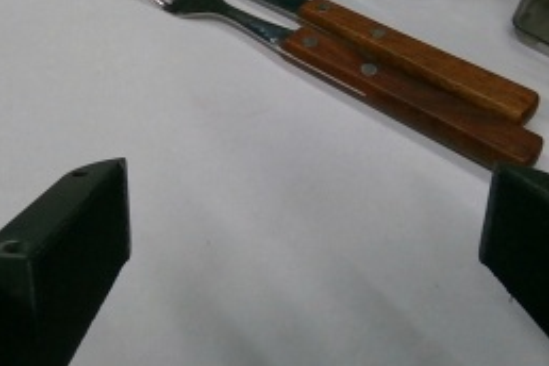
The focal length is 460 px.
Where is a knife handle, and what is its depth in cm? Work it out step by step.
Location: (401, 52)
Opposite edges: (300, 7), (532, 110)
Size in the image = sqrt((532 - 300)**2 + (110 - 7)**2) = 254 px
Physical size ~ 9.5 cm
Distance = focal length * physical size / size in the image = 460 * 9.5 / 254 = 17.2 cm
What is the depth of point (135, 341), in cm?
12.2
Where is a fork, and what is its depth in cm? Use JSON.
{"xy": [492, 141], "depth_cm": 14.4}
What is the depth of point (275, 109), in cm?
17.0
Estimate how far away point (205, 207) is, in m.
0.15
